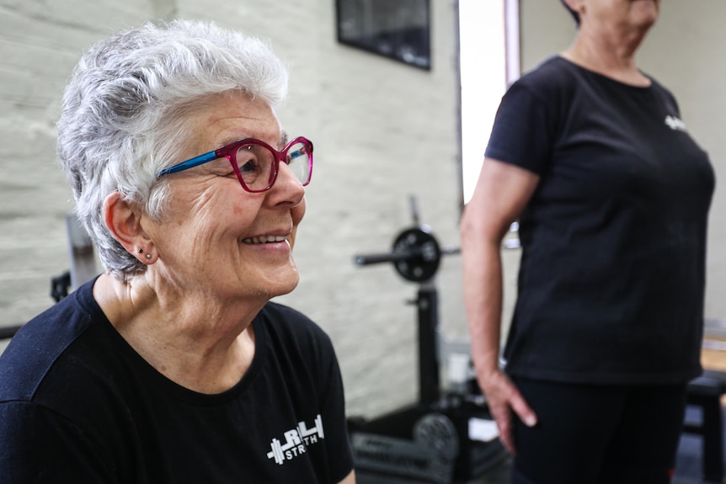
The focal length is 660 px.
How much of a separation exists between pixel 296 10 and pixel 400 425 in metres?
1.75

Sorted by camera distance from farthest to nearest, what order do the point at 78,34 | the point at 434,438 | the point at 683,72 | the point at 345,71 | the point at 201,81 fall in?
the point at 683,72
the point at 345,71
the point at 434,438
the point at 78,34
the point at 201,81

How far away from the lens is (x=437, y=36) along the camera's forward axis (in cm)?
374

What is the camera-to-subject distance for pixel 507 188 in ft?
3.76

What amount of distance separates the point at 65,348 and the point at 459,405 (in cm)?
204

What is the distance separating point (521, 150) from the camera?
113 cm

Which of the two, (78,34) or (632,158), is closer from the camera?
(632,158)

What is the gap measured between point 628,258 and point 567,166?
7.3 inches

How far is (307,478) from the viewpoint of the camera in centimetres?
87

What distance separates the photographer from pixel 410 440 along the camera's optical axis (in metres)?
2.61

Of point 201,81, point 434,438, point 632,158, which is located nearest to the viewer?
point 201,81

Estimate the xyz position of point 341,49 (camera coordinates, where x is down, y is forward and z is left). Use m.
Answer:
(-0.89, 3.04, 0.10)

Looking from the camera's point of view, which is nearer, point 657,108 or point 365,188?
point 657,108

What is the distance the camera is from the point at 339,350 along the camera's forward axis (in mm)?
3012

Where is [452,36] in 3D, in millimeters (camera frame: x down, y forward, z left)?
(-1204, 3855, -526)

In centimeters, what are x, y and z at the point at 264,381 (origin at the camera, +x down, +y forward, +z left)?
(19, 87, 13)

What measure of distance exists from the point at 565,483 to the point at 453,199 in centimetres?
287

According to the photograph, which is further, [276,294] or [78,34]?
[78,34]

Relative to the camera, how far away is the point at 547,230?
1144 millimetres

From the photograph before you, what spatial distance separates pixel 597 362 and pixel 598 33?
582 millimetres

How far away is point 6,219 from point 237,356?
3.84ft

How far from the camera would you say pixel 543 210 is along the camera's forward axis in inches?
45.4

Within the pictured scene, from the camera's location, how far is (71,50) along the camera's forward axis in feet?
6.11
